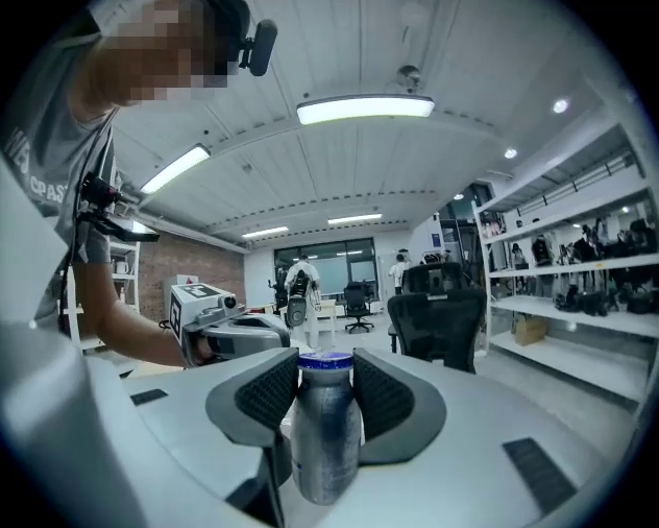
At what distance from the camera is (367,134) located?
1.711 meters

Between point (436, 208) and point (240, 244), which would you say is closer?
point (436, 208)

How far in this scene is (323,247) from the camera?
5.233 meters

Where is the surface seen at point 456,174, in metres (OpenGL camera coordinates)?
(2.449, 1.745, -2.379)

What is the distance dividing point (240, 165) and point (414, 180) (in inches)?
121.91

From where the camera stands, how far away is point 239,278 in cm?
512.4

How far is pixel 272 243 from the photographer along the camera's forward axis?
525.2 cm

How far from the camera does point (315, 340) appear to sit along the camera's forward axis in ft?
7.908

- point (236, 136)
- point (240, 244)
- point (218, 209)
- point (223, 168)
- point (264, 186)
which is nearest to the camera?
point (236, 136)

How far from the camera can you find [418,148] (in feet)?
6.303

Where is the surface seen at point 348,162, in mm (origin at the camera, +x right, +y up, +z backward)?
(308, 1601, -2247)

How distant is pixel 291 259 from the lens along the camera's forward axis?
5282 mm

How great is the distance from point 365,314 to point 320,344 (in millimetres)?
1234

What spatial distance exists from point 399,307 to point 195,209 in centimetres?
406.9

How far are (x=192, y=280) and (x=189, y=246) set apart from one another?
1.155 meters

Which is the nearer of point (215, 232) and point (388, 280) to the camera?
point (215, 232)

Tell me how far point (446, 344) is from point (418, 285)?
1.220 ft

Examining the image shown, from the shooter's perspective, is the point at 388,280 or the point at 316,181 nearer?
the point at 316,181

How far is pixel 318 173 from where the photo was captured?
2.472m

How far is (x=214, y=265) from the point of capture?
398.8 centimetres

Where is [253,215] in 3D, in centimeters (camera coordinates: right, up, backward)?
(-183.6, 120.0, -355.1)

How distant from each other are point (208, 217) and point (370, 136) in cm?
381.4

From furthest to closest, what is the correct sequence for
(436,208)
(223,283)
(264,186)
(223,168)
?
(223,283), (436,208), (264,186), (223,168)
